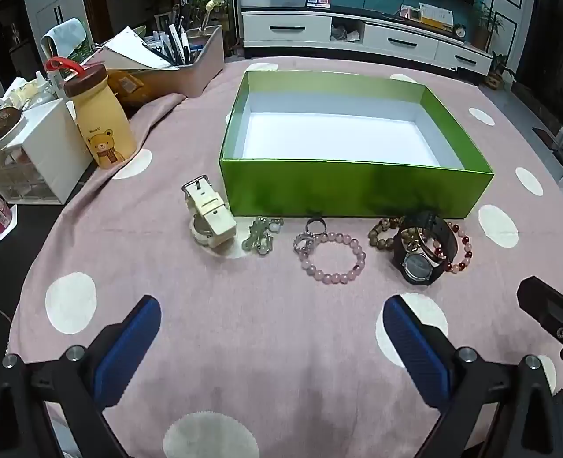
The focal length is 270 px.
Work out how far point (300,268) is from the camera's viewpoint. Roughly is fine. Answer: 242 mm
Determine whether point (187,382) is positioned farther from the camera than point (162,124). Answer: No
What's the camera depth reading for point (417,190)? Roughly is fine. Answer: 238 mm
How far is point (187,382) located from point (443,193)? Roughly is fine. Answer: 292 mm
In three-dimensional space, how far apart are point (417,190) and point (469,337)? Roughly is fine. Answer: 153 mm
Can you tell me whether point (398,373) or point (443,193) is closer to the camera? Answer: Point (398,373)
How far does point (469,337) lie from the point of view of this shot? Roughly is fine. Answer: 194 mm
